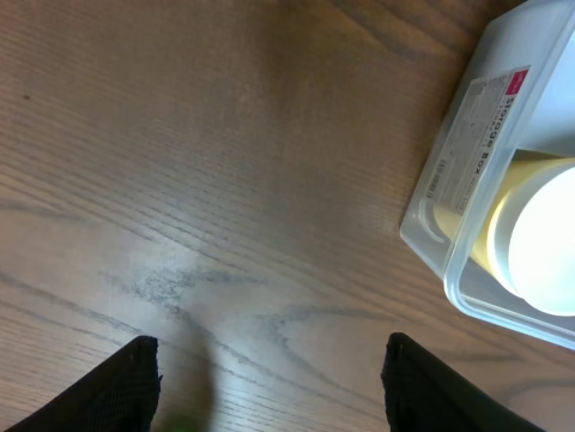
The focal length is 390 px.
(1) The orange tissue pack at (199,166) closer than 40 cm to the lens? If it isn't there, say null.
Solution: null
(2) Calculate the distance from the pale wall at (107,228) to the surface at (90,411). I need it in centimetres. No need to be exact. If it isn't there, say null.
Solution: null
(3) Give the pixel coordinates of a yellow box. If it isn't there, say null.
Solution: null
(4) I need to know which is nearer the camera, the surface at (557,216) or the surface at (17,117).
Solution: The surface at (557,216)
(5) Where in the image do you see any container, and how far from the camera (in centimetres)? If it isn't there, say null.
Solution: (476,132), 23 cm
